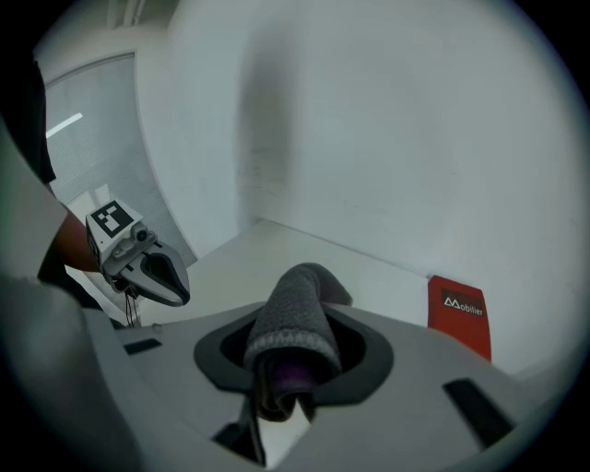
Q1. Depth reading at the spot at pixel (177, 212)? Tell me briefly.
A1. The depth of the spot at pixel (177, 212) is 1019 millimetres.

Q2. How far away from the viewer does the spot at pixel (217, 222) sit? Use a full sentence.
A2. From the lens, the spot at pixel (217, 222) is about 853 millimetres away.

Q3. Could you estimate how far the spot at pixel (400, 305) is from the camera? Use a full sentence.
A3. In camera coordinates, the spot at pixel (400, 305) has a depth of 246 millimetres.

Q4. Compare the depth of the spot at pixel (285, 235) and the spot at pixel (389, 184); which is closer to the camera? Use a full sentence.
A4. Of the spot at pixel (389, 184) and the spot at pixel (285, 235), the one nearer the lens is the spot at pixel (389, 184).

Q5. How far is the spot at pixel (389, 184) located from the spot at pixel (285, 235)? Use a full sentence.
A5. Between the spot at pixel (389, 184) and the spot at pixel (285, 235), the distance is 360 millimetres.

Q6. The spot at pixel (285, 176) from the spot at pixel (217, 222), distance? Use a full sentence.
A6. The spot at pixel (285, 176) and the spot at pixel (217, 222) sit about 666 millimetres from each other.

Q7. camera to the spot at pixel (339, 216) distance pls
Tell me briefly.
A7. The depth of the spot at pixel (339, 216) is 383 millimetres.

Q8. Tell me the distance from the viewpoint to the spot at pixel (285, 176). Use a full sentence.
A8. The spot at pixel (285, 176) appears at a camera distance of 416 millimetres.

